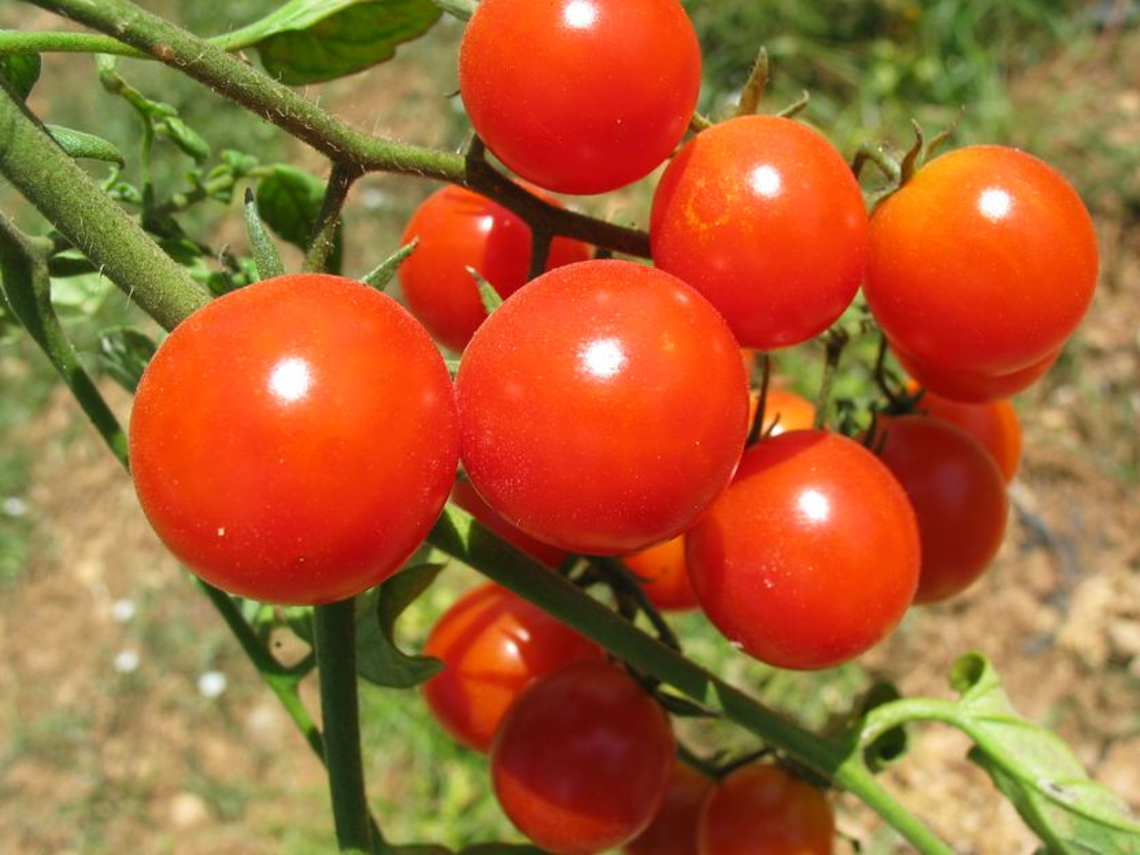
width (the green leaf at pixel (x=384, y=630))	1.0 centimetres
